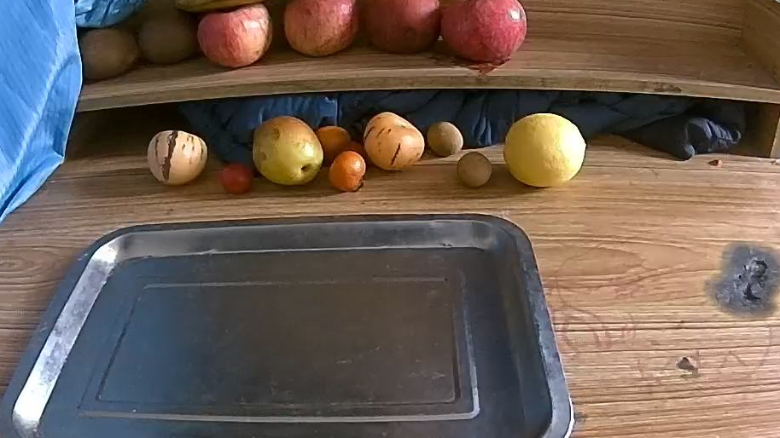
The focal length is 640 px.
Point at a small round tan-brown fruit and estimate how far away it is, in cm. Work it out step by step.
Location: (178, 152)
Edges: (177, 129), (177, 184)
Size in the image = 184 − 129 = 55 px
True size ≈ 4.3 cm
Distance = focal length × true size / size in the image = 640 × 4.3 / 55 = 50.0 cm
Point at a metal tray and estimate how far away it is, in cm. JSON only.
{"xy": [353, 345], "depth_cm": 34.5}
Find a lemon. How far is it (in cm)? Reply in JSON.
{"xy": [543, 148], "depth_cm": 42.8}
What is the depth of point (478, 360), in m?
0.329
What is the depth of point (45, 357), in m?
0.341
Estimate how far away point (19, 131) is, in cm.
45.8
